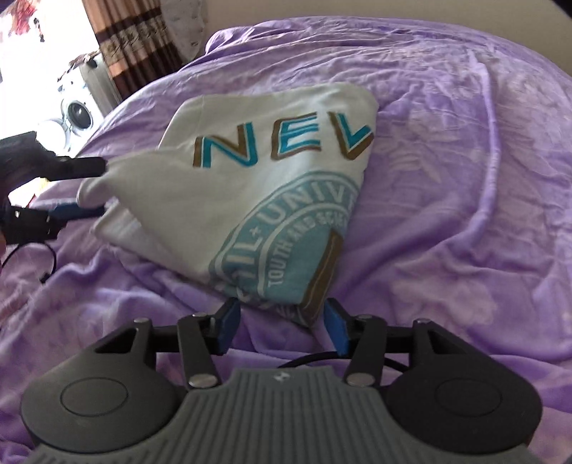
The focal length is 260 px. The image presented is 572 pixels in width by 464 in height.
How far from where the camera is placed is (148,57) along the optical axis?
4.203 ft

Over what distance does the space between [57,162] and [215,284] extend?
14.1 centimetres

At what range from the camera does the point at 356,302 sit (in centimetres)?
17.4

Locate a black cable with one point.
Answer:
(315, 357)

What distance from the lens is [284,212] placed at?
0.193 m

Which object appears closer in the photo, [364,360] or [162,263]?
[364,360]

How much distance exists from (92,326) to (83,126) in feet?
7.764

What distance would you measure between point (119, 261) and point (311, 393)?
22.2 cm

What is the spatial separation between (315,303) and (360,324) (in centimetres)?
7.4

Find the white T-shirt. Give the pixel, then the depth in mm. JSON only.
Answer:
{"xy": [250, 171], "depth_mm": 232}

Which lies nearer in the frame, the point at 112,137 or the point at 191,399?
the point at 191,399

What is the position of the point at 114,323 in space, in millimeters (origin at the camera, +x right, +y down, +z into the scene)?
(-123, 64, 166)

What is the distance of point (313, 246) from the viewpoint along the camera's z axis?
0.582ft

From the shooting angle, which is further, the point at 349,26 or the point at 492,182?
the point at 349,26

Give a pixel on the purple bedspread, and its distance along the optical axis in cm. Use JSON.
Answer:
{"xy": [446, 178], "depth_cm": 23.0}

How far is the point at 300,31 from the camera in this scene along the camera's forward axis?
582 millimetres

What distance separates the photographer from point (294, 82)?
39.9 centimetres

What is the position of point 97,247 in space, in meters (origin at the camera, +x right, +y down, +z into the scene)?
(-0.187, 0.010, 0.228)

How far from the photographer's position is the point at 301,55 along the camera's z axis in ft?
1.551

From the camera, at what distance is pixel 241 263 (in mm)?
176
